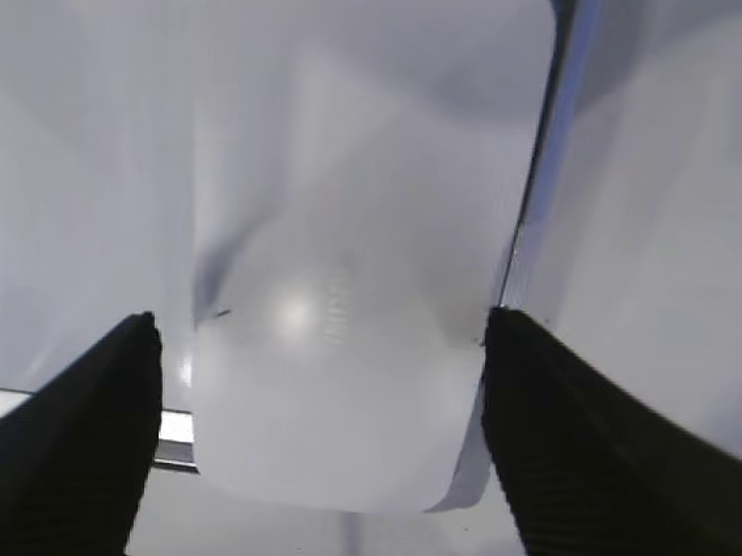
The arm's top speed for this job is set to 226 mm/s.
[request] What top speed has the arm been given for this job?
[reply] The arm's top speed is set to 226 mm/s.
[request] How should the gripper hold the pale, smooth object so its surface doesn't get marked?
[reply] Gently, by its sides
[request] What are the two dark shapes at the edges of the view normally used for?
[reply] Gripping and holding things
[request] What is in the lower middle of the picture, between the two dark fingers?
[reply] A pale, glossy, round-cornered object
[request] how far forward along the approach axis is the point near x=363, y=164 relative to the finger tips
Answer in a sentence.
[reply] For the fingertips to be even with the point near x=363, y=164, the arm must advance 1.2 centimeters.
